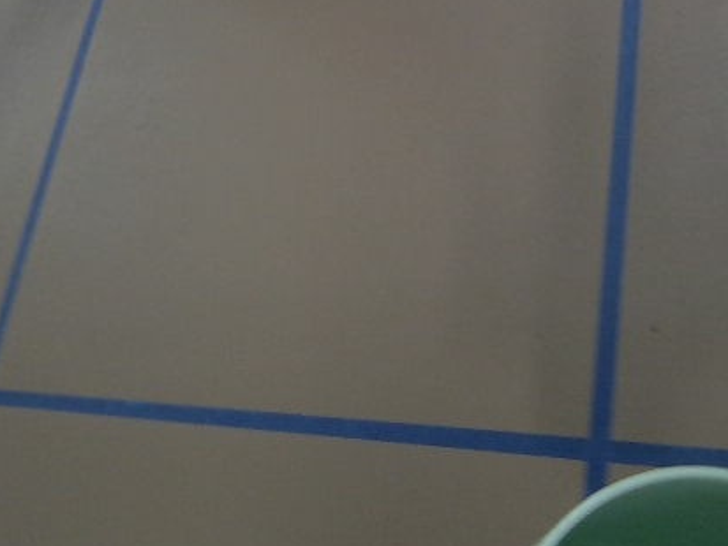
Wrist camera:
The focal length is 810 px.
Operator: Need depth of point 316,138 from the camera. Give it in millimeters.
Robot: 441 mm.
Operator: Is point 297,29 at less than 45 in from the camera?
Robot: Yep.
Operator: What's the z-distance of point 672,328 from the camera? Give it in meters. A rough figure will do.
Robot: 0.35 m.
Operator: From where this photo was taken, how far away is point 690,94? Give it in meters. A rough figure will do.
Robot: 0.38 m.
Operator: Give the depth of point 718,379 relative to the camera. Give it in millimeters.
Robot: 338 mm.
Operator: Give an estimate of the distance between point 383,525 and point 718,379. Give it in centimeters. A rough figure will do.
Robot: 16 cm.
